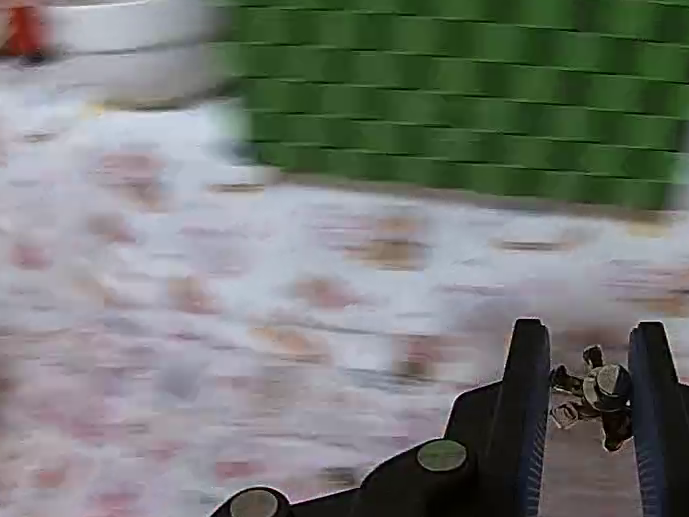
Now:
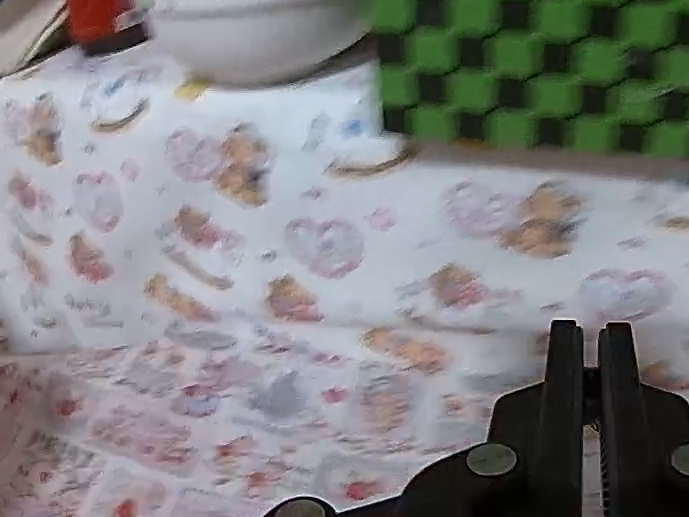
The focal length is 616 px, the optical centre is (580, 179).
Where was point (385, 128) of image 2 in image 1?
[254, 155]
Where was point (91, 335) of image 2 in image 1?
[29, 318]
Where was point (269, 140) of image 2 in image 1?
[167, 158]
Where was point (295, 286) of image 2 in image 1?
[195, 284]
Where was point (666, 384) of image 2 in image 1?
hidden
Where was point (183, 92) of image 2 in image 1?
[97, 111]
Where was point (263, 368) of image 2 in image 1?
[172, 354]
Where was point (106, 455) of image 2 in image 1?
[37, 428]
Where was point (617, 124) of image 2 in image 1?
[439, 161]
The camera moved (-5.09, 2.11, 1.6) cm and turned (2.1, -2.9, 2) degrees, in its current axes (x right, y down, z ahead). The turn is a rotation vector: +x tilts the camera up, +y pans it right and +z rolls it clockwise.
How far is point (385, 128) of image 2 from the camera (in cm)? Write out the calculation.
Match in image 1: (254, 155)
Lens distortion: too large to triangulate
Depth by eye ≈ 19.9 cm
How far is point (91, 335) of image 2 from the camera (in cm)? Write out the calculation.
Match in image 1: (29, 318)
Lens distortion: too large to triangulate
Depth by eye ≈ 27.8 cm
